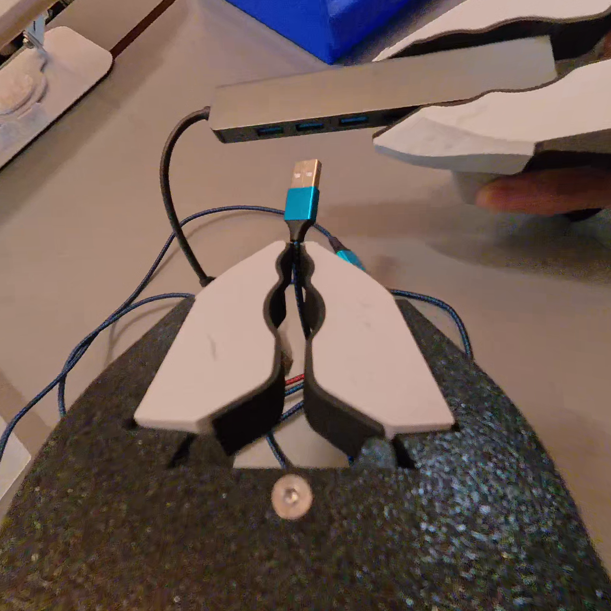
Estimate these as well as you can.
Which of the spot at pixel (81, 220) and the spot at pixel (336, 456) is the camera farther from? spot at pixel (81, 220)
Guess how far the spot at pixel (489, 211) is from the lens. Report lengths in centimetres. Just the number. 21.8
Which is farther away in this picture, the spot at pixel (421, 63) or the spot at pixel (98, 104)? spot at pixel (98, 104)
